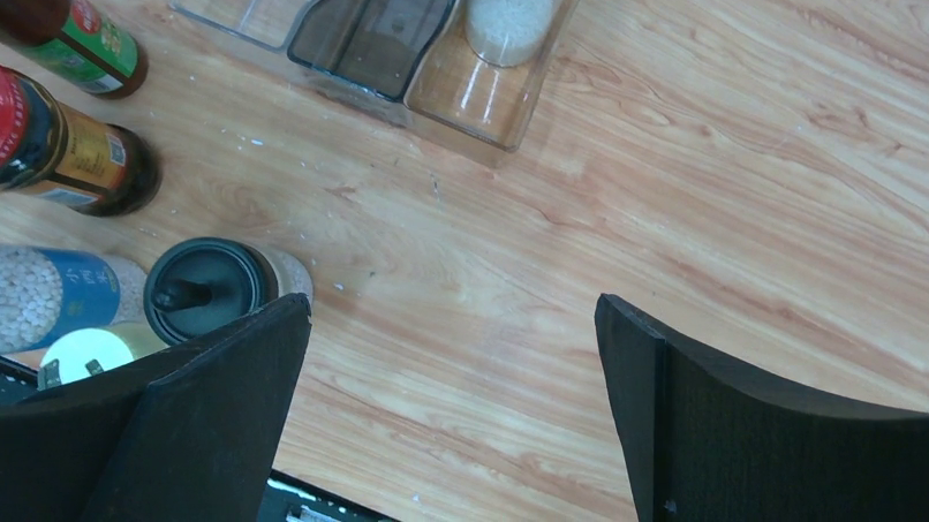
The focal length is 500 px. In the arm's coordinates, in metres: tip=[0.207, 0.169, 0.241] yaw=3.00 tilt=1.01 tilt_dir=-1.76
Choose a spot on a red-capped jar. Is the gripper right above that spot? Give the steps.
Red-capped jar: pixel (69, 159)
Spot straight below the gripper: (440, 309)
Error right in the image ≈ -0.211 m
Error up in the image ≈ 0.082 m
Image right, in the arm's axes = (cos(yaw), sin(yaw)) = (cos(3.00), sin(3.00)) = (-0.990, 0.141)
Image up, in the arm's axes = (-sin(yaw), cos(yaw)) = (-0.141, -0.990)
Move = error right · image right + error up · image up = -0.211 · (-0.990, 0.141) + 0.082 · (-0.141, -0.990) = (0.197, -0.111) m
Goal = tip + move = (0.207, 0.169) + (0.197, -0.111) = (0.404, 0.058) m
Length of the move = √(0.197² + (-0.111)²) = 0.226 m
Lined up (within 0.02 m)? 0.226 ≥ 0.02, so no
